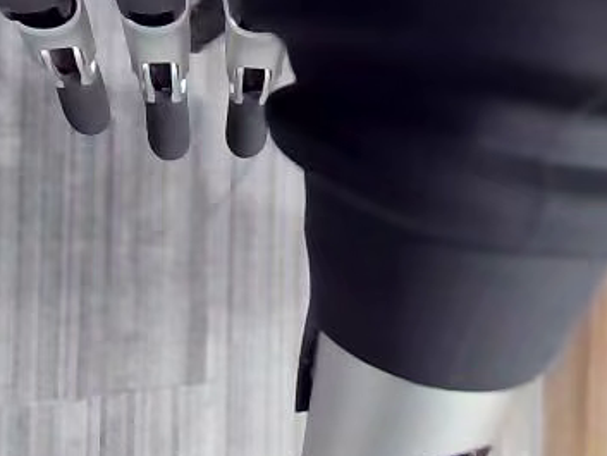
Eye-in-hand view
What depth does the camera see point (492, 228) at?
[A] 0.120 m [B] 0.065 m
B
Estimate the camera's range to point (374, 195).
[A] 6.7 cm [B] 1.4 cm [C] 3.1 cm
A
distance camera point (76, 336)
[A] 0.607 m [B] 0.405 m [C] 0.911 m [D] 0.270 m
A
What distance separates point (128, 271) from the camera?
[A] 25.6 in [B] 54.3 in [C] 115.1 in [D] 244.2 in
A
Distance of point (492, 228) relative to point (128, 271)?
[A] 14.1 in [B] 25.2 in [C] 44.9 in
B
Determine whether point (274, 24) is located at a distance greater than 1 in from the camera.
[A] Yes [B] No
A
